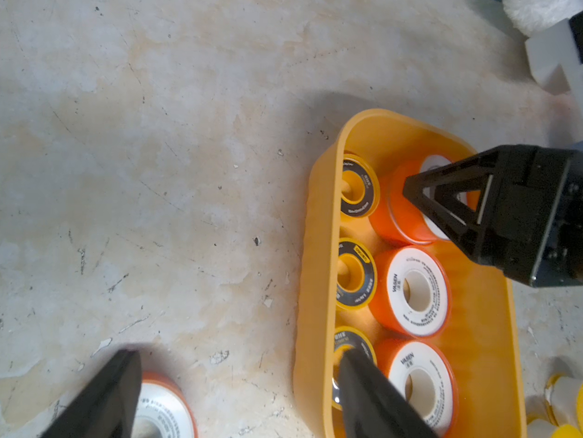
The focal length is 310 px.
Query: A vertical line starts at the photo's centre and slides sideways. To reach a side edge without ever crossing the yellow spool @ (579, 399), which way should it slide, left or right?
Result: left
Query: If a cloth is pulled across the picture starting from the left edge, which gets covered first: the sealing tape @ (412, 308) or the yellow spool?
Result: the sealing tape
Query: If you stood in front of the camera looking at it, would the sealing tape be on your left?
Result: yes
